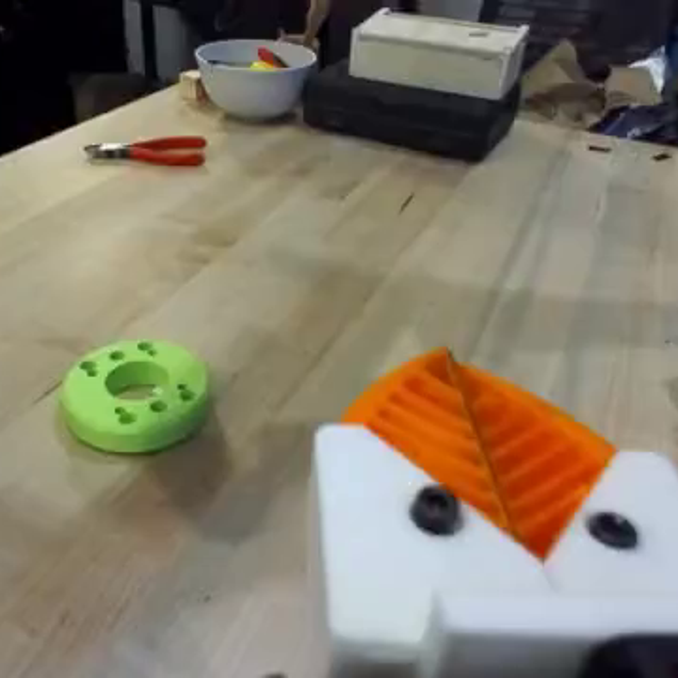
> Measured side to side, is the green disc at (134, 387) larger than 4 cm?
yes
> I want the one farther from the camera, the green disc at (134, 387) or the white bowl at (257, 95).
the white bowl
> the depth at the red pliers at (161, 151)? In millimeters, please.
760 mm
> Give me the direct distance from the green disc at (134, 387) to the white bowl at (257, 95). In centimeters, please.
51.6 cm
